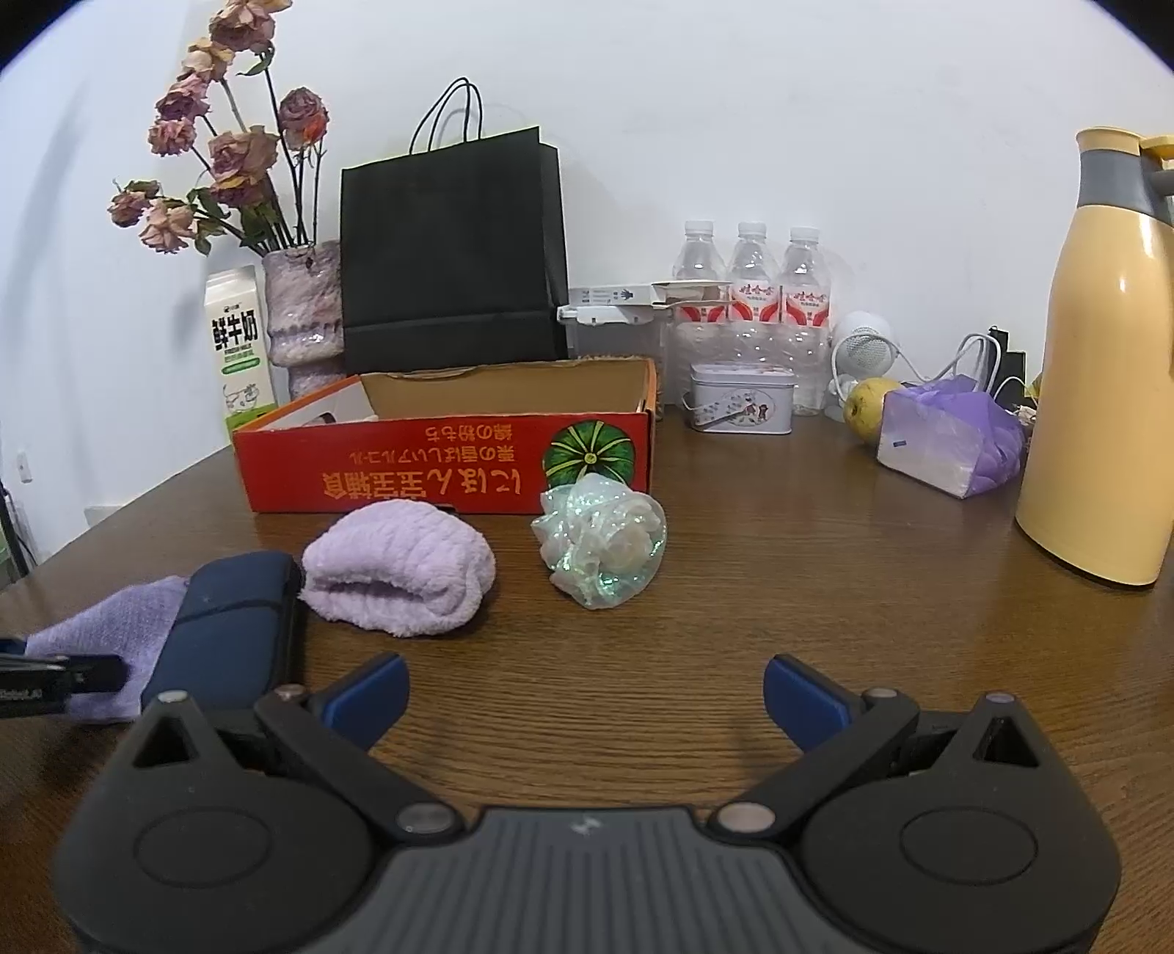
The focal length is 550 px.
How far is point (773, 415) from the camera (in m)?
0.525
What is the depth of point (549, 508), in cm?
27.7
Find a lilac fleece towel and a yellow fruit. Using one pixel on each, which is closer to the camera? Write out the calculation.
Lilac fleece towel: pixel (401, 568), depth ≈ 22.5 cm
Yellow fruit: pixel (866, 402), depth ≈ 46.7 cm
Depths: 22.5 < 46.7
Closer to the camera: lilac fleece towel
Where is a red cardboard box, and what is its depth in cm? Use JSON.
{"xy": [467, 439], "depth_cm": 34.7}
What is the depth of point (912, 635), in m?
0.230
